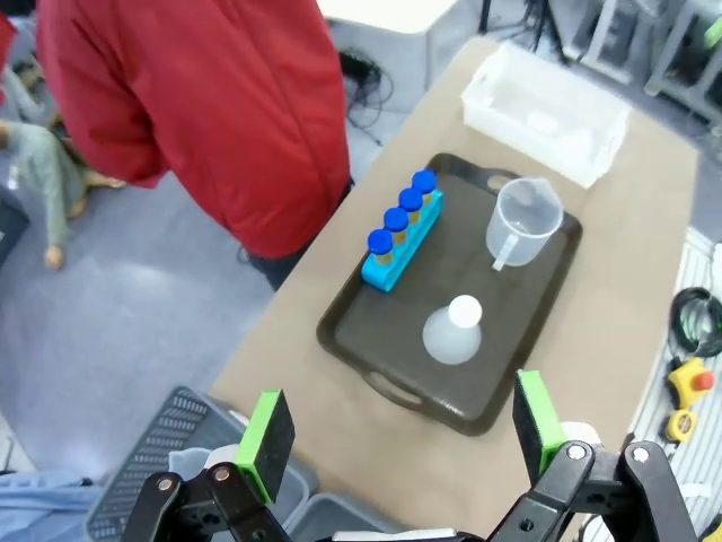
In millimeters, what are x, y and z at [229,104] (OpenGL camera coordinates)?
(-188, 240, -515)

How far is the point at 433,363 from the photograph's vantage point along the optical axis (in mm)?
581

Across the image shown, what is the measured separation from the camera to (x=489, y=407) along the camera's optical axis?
54.5 centimetres

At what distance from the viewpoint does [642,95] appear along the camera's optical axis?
1.827 m

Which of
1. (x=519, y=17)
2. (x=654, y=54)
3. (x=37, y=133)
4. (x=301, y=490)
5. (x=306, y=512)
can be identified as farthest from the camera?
(x=519, y=17)

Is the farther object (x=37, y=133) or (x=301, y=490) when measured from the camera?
(x=37, y=133)

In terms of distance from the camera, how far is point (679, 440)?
57.4 centimetres

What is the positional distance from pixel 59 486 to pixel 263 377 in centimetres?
121.6

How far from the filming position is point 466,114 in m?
0.703

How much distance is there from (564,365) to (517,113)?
49.5 centimetres

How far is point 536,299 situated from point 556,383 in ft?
0.436

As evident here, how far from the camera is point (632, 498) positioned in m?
0.072

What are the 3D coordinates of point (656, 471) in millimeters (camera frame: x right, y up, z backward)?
(69, -46, -71)

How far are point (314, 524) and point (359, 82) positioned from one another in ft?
6.589

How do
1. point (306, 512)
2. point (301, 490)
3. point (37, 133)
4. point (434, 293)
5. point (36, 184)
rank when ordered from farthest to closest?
1. point (36, 184)
2. point (37, 133)
3. point (434, 293)
4. point (301, 490)
5. point (306, 512)

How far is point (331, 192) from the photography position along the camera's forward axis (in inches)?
31.99

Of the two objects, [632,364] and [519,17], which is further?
[519,17]

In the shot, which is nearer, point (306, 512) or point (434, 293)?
point (306, 512)

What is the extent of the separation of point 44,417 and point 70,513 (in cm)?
72.0

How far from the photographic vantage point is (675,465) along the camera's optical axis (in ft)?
1.928

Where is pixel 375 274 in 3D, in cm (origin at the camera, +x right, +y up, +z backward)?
(1.5, 0.4, -58.2)

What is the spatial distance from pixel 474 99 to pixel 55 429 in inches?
83.83

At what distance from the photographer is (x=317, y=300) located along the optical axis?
0.635 m
